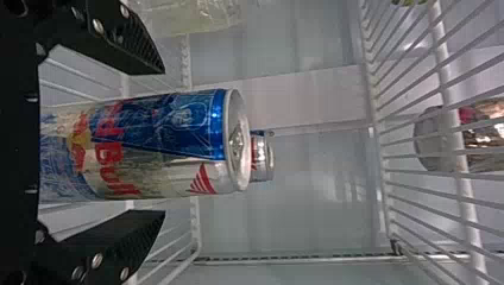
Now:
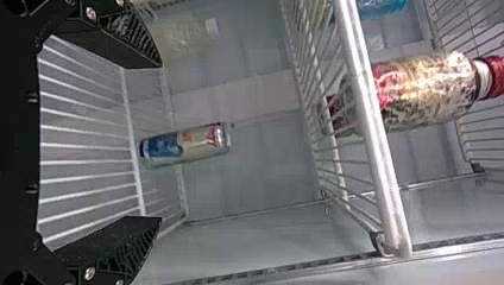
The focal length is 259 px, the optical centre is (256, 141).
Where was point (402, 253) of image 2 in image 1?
out of view
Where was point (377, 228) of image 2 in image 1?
out of view
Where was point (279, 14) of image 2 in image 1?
out of view
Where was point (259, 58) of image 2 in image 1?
[315, 47]
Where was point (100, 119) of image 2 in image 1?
hidden
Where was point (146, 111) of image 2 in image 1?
hidden
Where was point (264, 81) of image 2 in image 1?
[321, 78]
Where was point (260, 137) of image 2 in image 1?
[308, 154]
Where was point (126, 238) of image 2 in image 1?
on the gripper
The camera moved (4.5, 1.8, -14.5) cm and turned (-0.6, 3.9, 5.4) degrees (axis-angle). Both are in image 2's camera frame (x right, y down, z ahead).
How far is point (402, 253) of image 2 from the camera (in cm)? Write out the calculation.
Match in image 1: out of view, so can't triangulate
Depth ≈ 17.5 cm
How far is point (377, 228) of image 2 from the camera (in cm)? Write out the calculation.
Match in image 1: out of view, so can't triangulate
Depth ≈ 22.6 cm
